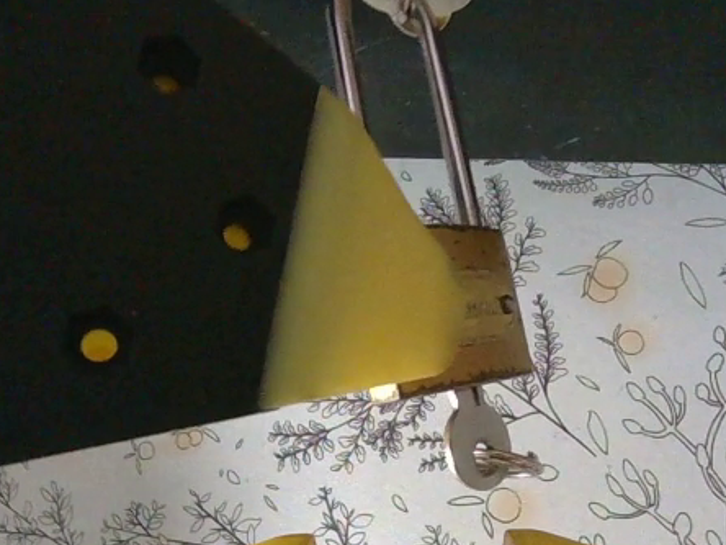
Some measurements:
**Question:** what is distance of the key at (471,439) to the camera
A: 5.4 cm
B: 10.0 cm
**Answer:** B: 10.0 cm

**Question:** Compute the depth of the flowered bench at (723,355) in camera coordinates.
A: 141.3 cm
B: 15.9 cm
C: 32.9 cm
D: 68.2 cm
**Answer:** B: 15.9 cm

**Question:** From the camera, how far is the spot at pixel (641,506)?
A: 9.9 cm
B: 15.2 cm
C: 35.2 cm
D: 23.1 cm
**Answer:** B: 15.2 cm

